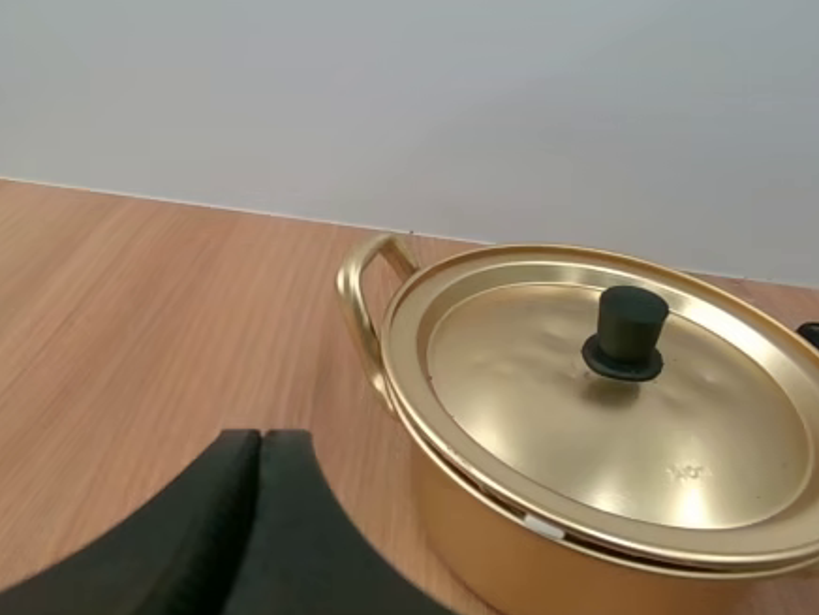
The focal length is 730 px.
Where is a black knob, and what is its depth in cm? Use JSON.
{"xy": [633, 315], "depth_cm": 24.4}
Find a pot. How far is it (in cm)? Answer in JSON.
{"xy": [641, 452], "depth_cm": 22.4}
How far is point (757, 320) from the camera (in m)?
0.29
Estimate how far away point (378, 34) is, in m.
0.43
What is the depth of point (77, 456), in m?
0.30
